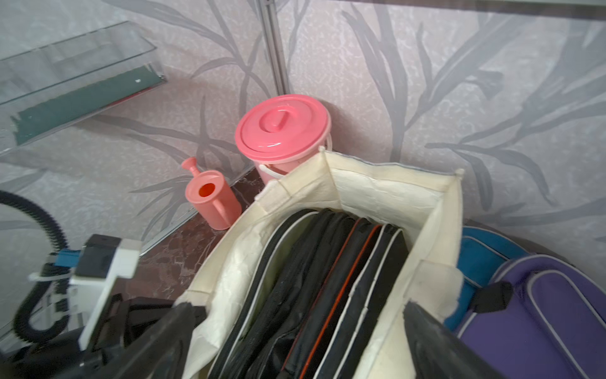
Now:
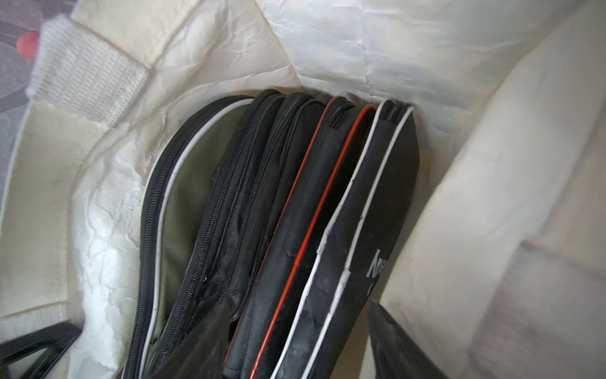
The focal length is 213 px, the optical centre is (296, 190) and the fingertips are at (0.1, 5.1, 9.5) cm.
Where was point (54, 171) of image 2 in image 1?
[237, 227]
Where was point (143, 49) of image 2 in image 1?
[292, 190]
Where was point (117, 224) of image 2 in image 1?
[245, 258]
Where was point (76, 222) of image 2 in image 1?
[229, 253]
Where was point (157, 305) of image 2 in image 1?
[251, 312]
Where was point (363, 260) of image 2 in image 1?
[375, 303]
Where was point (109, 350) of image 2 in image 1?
[218, 333]
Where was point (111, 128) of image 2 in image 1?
[268, 214]
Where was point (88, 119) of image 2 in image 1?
[264, 210]
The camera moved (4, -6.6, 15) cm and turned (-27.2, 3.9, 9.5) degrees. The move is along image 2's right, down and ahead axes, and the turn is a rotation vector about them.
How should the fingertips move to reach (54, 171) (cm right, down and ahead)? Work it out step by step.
Same point in image 1: (237, 227)
Lens distortion: small
Corrected for the turn = (237, 227) rotated by (27.2, -3.9, -9.5) degrees = (218, 135)
Parallax in x = 218 - 54 = 164 px
Pixels from centre = 218 - 296 = -78 px
Depth = (focal length · move right - pixels from centre · move ahead) / parallax = (213 · 4 - (-78) · 15) / 164 = (852 - (-1170)) / 164 = 2022 / 164 = 12.3 cm
Right of the camera = (x - centre x) · depth / focal length = (54 - 296) · 12.3 / 213 = -14.0 cm
Down from the camera = (y - centre y) · depth / focal length = (171 - 190) · 12.3 / 213 = -1.1 cm
From the fingertips = (right, down, depth) - fingertips = (-14.0, -1.1, 12.3) - (0.1, 5.1, 9.5) = (-14.1, -6.2, 2.8) cm
Is that point where the fingertips would close? no
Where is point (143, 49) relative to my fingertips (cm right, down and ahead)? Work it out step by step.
Same point in image 1: (292, 190)
Lens distortion: small
Corrected for the turn = (292, 190) rotated by (27.2, -3.9, -9.5) degrees = (267, 83)
Parallax in x = 267 - 143 = 124 px
Pixels from centre = 267 - 296 = -29 px
Depth = (focal length · move right - pixels from centre · move ahead) / parallax = (213 · 4 - (-29) · 15) / 124 = (852 - (-435)) / 124 = 1287 / 124 = 10.4 cm
Right of the camera ≈ -7.5 cm
Down from the camera ≈ -6.4 cm
From the fingertips = (right, down, depth) - fingertips = (-7.5, -6.4, 10.4) - (0.1, 5.1, 9.5) = (-7.6, -11.5, 0.9) cm
Is that point where the fingertips would close? no
